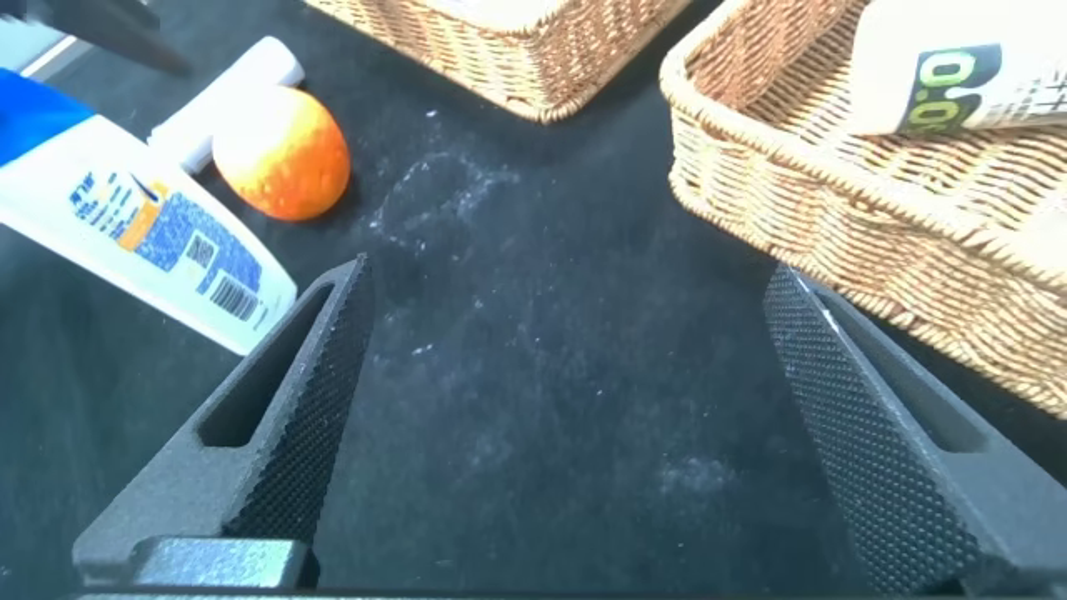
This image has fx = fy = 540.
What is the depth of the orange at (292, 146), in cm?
31.4
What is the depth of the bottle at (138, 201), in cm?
23.7
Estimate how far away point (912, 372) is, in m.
0.093
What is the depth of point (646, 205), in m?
0.280
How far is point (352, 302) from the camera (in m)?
0.115
